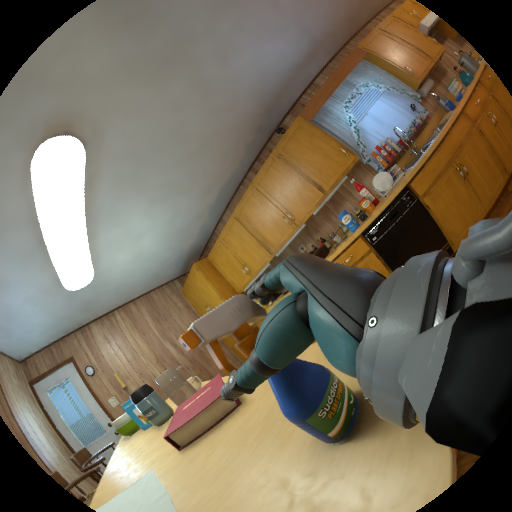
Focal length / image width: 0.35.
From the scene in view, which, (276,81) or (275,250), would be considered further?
(275,250)

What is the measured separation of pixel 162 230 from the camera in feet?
6.54

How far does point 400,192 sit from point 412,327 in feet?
5.32

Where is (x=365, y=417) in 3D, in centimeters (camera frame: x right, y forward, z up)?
(13.0, 12.5, -19.1)

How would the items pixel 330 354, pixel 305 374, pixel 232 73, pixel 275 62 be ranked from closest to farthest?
pixel 330 354 → pixel 305 374 → pixel 232 73 → pixel 275 62

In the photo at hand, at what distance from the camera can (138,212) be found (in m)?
1.48

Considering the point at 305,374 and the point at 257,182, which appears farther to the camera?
the point at 257,182

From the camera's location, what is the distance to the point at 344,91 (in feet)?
4.23

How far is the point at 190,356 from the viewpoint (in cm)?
249.3

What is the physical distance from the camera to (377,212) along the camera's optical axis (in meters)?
1.21

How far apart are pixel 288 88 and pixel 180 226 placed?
7.177ft

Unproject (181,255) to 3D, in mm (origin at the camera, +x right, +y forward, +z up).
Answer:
(-1238, 2850, 8)

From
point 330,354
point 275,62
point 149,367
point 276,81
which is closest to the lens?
point 330,354

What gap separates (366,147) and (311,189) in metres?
0.82

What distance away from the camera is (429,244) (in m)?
1.03

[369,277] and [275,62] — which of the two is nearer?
[369,277]

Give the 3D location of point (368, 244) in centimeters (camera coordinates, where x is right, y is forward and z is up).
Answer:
(97.2, 136.2, 9.9)

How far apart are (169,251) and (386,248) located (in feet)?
8.74

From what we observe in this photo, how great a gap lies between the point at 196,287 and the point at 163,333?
968 millimetres

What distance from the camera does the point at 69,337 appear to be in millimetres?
1449

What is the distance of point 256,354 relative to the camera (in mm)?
97

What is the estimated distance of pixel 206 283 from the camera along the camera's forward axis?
103.98 inches

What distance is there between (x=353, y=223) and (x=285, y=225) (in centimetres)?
79.7
